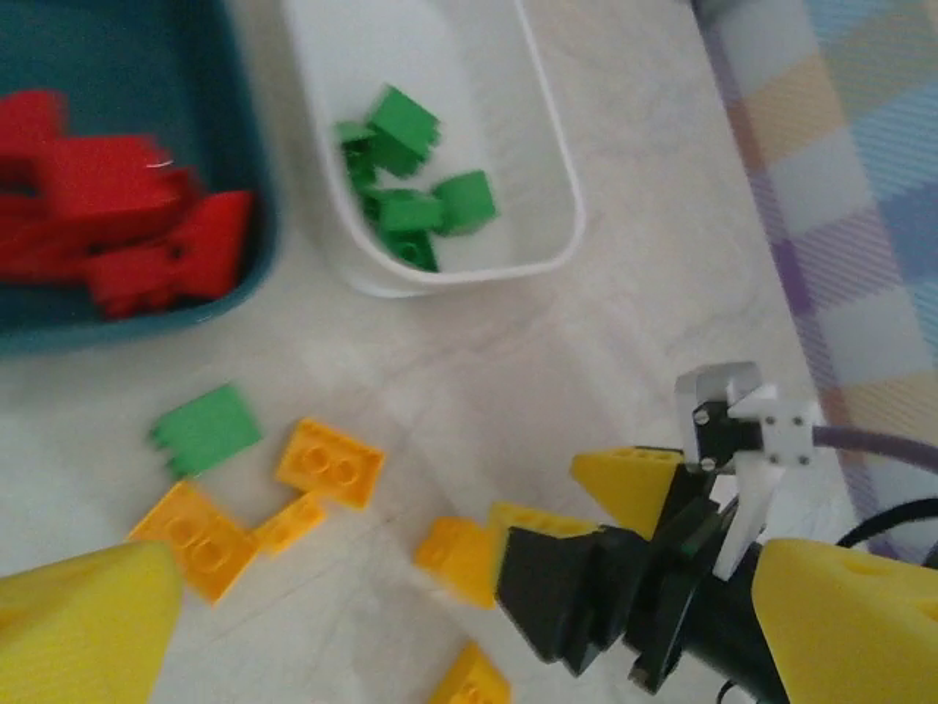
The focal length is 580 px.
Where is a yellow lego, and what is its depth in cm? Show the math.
Pixel: (213, 549)
Endpoints: (155, 506), (238, 576)
Apparent size = √((238 - 155)² + (576 - 506)²) = 109 px
Physical size ≈ 4.7 cm
Depth = focal length · physical size / apparent size = 580 · 4.7 / 109 = 25.0 cm
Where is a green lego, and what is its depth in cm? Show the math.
Pixel: (207, 431)
Endpoints: (188, 404), (222, 461)
Apparent size = √((222 - 188)² + (461 - 404)²) = 66 px
Physical size ≈ 3.0 cm
Depth = focal length · physical size / apparent size = 580 · 3.0 / 66 = 26.4 cm
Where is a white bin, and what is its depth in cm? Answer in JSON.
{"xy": [460, 55], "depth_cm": 40.7}
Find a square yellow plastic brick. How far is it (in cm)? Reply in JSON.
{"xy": [304, 514], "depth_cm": 27.3}
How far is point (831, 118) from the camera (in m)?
0.60
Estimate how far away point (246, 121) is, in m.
0.26
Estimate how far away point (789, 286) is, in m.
0.66
